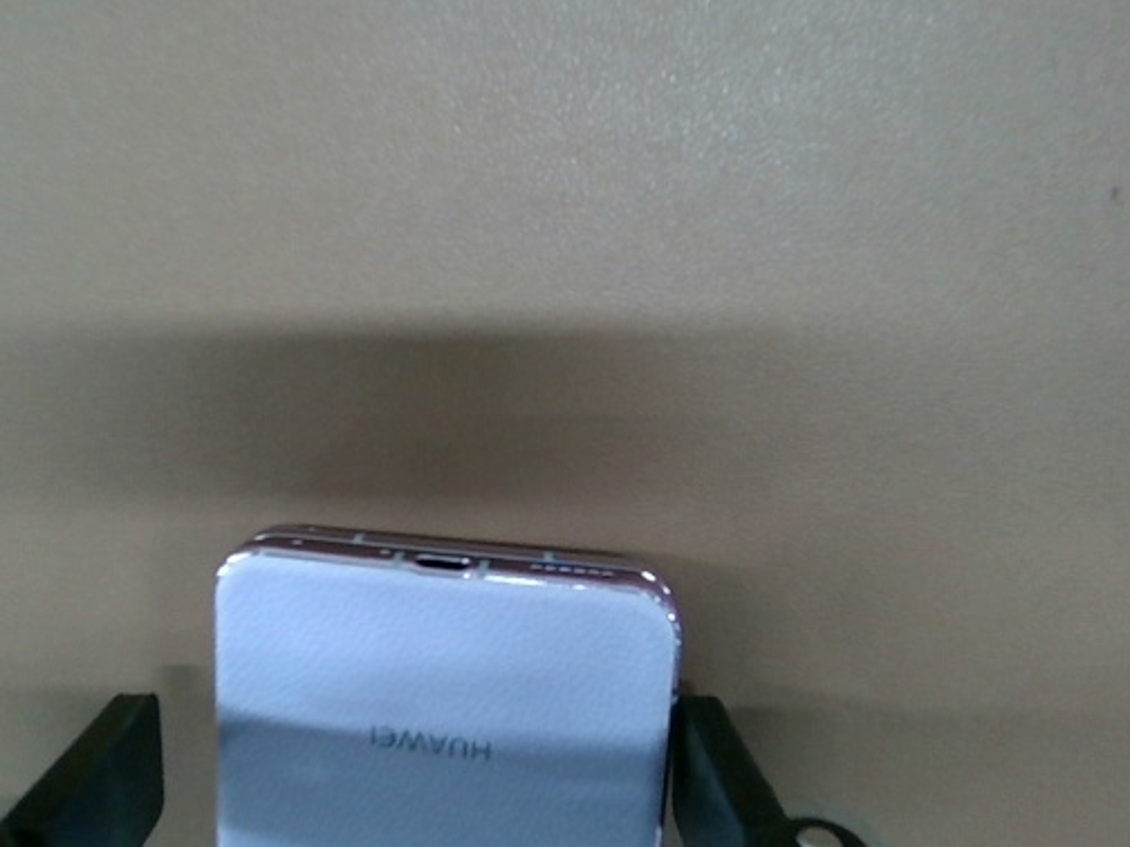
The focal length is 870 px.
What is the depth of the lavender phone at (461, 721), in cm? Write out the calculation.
Physical size ≈ 7.3 cm
Opposite edges: (216, 721), (669, 721)
Size in pixels = 669 - 216 = 453 px
Distance from the camera = focal length · physical size / size in pixels = 870 · 7.3 / 453 = 14.0 cm
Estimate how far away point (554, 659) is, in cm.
13.5
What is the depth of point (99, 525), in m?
0.15
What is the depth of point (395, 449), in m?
0.15
